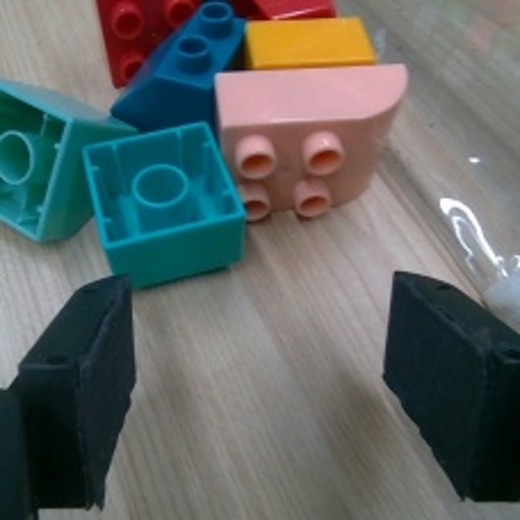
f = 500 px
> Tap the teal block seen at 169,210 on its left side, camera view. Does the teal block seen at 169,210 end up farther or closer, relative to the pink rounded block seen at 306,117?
closer
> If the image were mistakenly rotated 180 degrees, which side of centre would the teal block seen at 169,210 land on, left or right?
right
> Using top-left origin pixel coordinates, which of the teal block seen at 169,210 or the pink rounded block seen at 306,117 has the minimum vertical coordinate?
the pink rounded block
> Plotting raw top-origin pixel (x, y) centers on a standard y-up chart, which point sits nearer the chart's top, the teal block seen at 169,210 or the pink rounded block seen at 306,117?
the teal block
